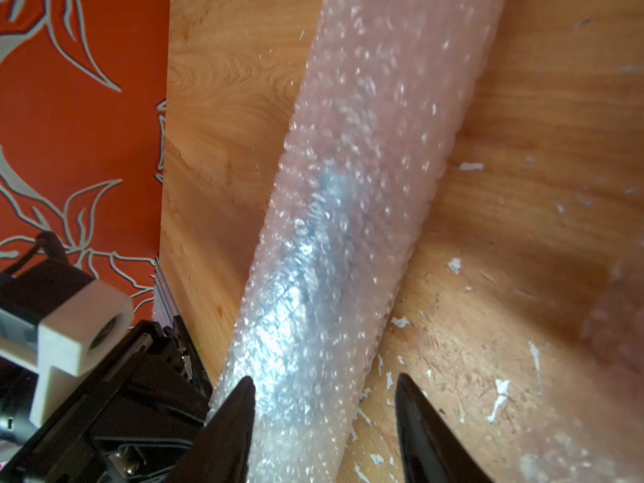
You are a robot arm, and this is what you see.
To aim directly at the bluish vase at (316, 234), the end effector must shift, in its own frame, up.
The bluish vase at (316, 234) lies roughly 62 mm from the fingertips.
